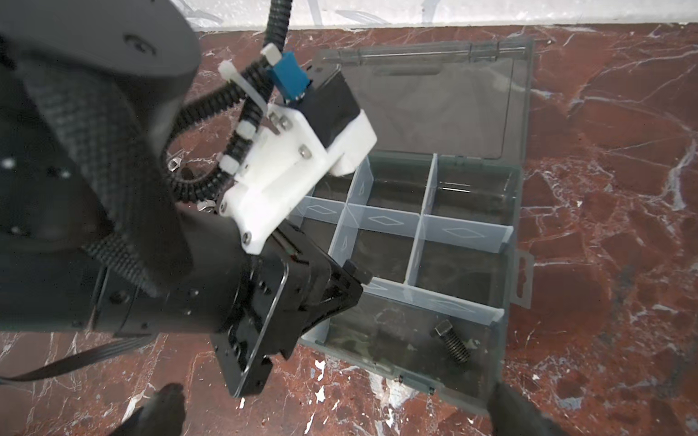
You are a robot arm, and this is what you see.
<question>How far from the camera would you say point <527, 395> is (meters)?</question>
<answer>It's about 0.250 m away.</answer>
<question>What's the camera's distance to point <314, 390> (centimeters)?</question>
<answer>Looks like 29.0 cm.</answer>
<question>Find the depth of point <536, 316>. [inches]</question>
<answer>Roughly 10.7 in.</answer>
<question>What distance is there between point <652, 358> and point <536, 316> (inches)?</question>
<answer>roughly 3.0 in</answer>
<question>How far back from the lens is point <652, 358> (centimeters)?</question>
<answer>Depth: 24.3 cm.</answer>
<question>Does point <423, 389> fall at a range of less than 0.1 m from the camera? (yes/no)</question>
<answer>No.</answer>
